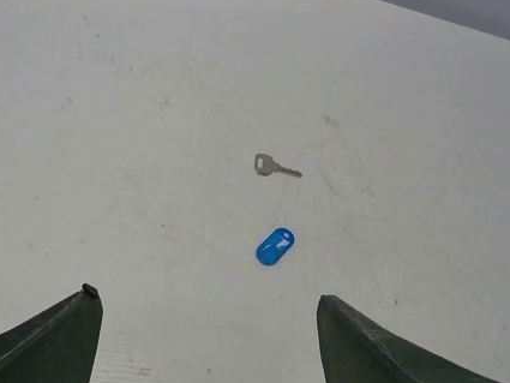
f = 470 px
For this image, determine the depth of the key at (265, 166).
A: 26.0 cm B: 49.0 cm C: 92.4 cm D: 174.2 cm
B
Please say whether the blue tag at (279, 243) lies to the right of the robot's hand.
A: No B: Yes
B
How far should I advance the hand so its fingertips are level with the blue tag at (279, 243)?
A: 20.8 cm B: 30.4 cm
A
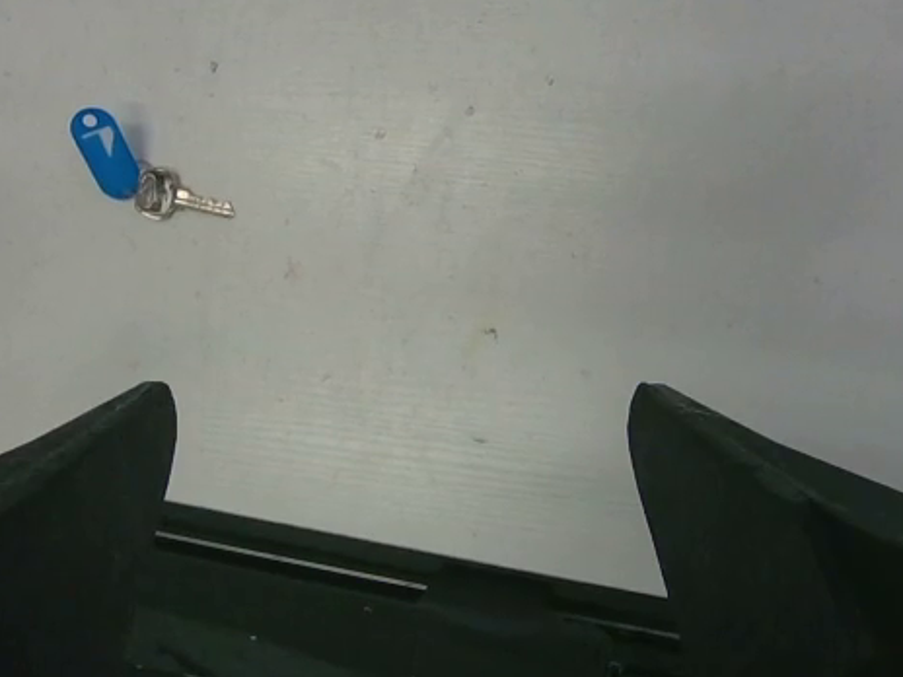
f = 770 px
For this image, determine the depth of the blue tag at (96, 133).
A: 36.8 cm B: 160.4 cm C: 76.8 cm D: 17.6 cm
A
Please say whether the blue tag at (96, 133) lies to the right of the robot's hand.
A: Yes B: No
B
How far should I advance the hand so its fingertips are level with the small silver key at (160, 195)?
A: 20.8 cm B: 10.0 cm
A
